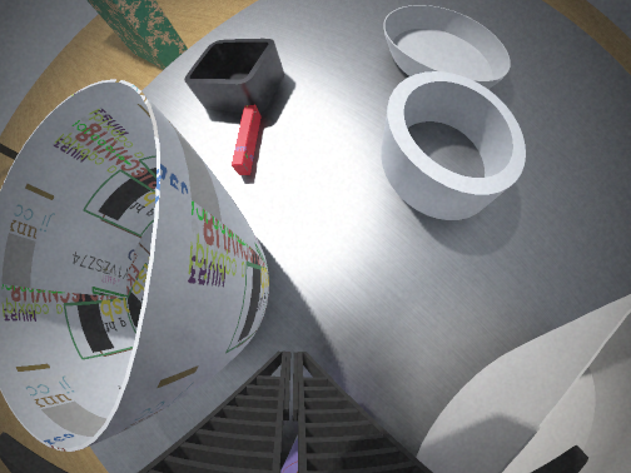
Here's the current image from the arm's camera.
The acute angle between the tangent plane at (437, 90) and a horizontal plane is 90 degrees.
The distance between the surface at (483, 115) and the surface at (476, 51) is 13.5 cm.
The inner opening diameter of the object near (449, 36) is 12.4 cm.
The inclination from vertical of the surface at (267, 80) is 0 degrees.
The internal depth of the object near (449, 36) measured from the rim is 2.8 cm.
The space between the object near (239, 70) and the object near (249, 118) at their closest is 0.4 cm.
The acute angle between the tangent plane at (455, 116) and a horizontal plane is 90 degrees.
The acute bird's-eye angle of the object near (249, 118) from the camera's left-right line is 85 degrees.
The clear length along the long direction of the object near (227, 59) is 6.1 cm.
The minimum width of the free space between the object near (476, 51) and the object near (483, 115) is 1.9 cm.
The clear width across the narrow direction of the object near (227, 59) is 5.1 cm.
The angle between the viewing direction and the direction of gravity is 16 degrees.
